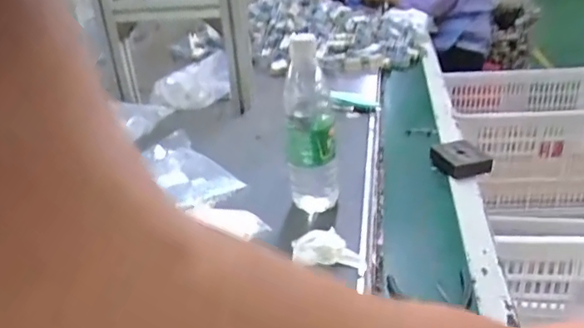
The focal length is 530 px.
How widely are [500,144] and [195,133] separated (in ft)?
3.14

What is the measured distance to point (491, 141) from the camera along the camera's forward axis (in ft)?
5.04

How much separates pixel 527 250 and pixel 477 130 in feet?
2.19

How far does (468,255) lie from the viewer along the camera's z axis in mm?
650

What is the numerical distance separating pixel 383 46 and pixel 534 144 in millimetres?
560

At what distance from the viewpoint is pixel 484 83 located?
1.91 m

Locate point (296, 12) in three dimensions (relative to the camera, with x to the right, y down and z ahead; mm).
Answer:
(12, -394, 1375)

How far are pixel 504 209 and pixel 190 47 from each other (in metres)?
0.99

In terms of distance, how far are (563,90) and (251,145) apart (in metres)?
1.45

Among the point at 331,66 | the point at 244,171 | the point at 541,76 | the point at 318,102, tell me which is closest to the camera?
the point at 318,102

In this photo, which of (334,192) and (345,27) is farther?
(345,27)

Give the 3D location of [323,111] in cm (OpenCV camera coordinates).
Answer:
(3.8, -6.4, 64.2)

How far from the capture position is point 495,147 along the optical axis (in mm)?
1556

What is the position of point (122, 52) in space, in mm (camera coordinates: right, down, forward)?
(-317, -208, 994)

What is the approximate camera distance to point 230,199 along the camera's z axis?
0.73 m

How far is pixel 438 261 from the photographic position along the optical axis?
612 mm

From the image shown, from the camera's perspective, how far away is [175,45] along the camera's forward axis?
1455 mm

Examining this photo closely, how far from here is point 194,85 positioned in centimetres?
101.4

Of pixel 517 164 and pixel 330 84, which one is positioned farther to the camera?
pixel 517 164

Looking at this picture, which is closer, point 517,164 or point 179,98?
point 179,98

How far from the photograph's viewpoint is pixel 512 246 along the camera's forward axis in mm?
889

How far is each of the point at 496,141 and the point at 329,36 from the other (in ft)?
1.94

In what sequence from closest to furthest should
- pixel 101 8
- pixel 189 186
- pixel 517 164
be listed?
pixel 189 186 → pixel 101 8 → pixel 517 164
